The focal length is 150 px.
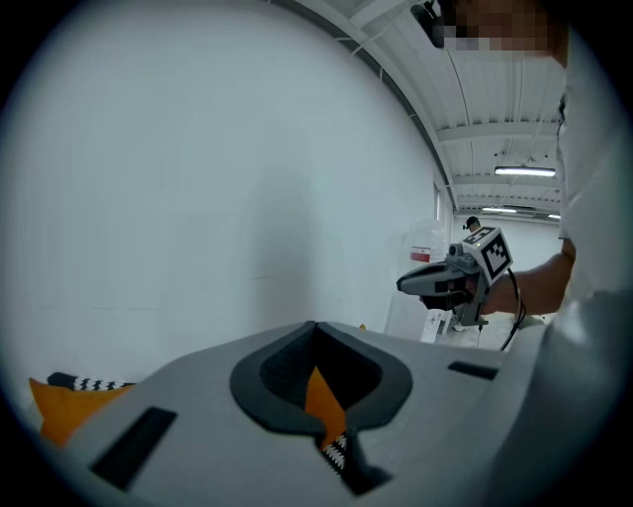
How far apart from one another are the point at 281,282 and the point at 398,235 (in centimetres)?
102.3

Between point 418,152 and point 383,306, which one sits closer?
point 383,306

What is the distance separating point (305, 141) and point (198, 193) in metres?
0.463

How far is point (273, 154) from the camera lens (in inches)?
18.96

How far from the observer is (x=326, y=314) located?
0.723 metres

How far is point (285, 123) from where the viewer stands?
0.487m

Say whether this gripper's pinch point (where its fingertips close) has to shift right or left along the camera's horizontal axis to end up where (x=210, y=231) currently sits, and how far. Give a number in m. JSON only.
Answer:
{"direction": "left", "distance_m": 0.320}

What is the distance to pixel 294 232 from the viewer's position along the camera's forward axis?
1.866 feet

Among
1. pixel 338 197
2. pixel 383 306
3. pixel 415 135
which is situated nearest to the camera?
pixel 338 197

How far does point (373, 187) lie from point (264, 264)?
30.96 inches

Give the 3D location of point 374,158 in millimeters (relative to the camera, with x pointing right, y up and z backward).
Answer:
(394, 604, -851)

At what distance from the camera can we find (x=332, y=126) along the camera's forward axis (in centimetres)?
62.6

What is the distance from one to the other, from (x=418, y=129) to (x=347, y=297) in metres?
2.535

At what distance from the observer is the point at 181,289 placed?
1.168ft

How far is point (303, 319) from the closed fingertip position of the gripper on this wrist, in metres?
0.586

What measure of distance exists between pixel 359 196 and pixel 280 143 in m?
0.492

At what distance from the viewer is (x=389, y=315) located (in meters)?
1.173

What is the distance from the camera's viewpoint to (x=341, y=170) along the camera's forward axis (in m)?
0.688

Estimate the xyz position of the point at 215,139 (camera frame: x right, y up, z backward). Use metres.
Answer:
(-0.315, 0.357, -0.358)

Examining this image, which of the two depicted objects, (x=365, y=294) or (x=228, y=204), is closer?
(x=228, y=204)

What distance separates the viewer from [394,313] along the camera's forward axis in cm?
112.4

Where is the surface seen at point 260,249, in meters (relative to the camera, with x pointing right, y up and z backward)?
(-0.184, 0.007, -0.498)

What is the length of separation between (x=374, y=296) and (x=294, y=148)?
0.999 meters

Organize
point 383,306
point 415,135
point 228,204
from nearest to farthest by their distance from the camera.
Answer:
point 228,204 < point 383,306 < point 415,135

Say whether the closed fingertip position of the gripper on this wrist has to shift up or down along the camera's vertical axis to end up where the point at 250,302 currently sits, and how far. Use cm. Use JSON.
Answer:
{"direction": "down", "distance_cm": 12.9}

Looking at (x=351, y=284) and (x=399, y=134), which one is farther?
(x=399, y=134)

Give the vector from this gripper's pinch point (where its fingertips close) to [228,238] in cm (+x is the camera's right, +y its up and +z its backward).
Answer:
(-27.5, 9.4, -32.3)
